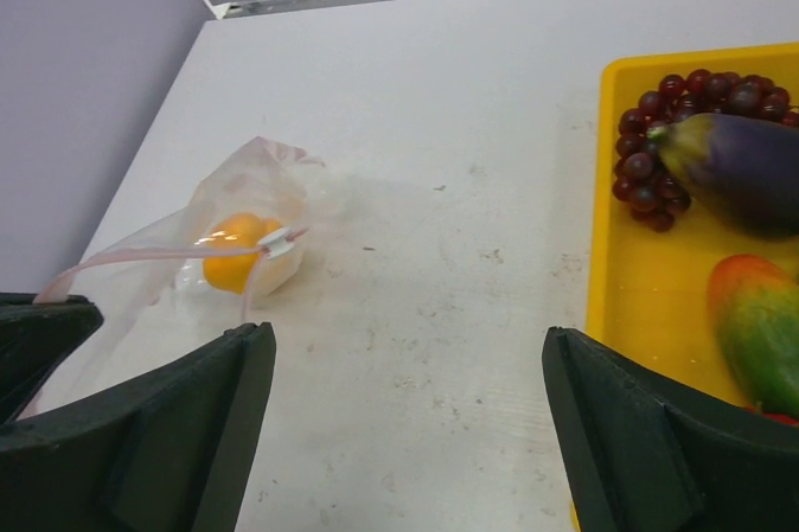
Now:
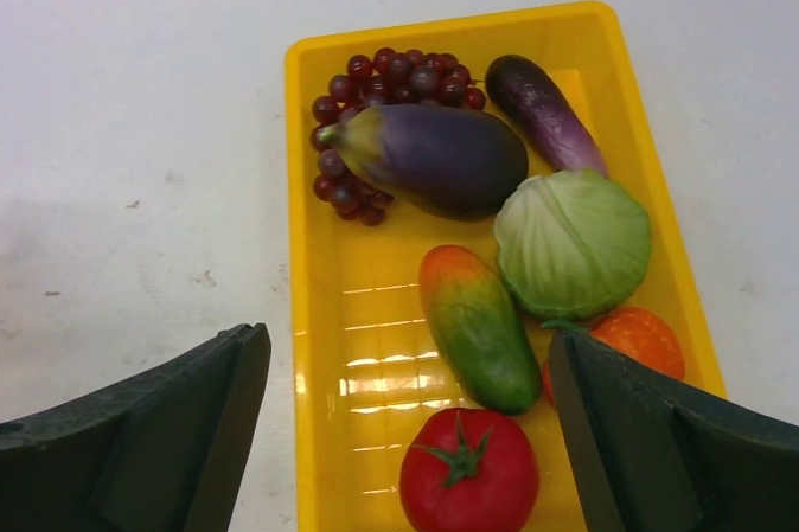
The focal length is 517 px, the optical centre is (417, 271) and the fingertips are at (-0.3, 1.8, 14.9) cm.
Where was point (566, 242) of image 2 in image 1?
out of view
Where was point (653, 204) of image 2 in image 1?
out of view
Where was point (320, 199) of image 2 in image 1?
[617, 198]
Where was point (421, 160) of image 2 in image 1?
[744, 166]
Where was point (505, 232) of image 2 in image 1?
out of view
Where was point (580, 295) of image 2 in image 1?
out of view
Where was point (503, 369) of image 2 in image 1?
out of view
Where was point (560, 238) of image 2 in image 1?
out of view
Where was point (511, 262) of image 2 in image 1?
out of view
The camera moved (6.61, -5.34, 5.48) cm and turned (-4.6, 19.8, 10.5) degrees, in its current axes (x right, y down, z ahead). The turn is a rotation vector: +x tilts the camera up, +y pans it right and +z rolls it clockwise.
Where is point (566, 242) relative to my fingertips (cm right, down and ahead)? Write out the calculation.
Same point in image 1: out of view, so can't triangulate
Estimated depth: about 29.7 cm
Right of the camera = (x - centre x) * depth / focal length = (566 - 417) * 29.7 / 517 = 8.6 cm
Down from the camera = (y - centre y) * depth / focal length = (242 - 271) * 29.7 / 517 = -1.7 cm
Offset = (right, down, depth) - fingertips = (8.6, -1.7, 29.7) - (-0.3, 1.8, 14.9) = (8.9, -3.5, 14.8) cm
Would the fingertips close on that exact spot? no
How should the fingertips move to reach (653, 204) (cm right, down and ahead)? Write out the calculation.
Same point in image 1: out of view, so can't triangulate
Estimated depth: about 32.6 cm
Right of the camera: about 15.1 cm
Down from the camera: about -4.3 cm
Offset = (right, down, depth) - fingertips = (15.1, -4.3, 32.6) - (-0.3, 1.8, 14.9) = (15.4, -6.1, 17.7) cm
Would the fingertips close on that exact spot? no
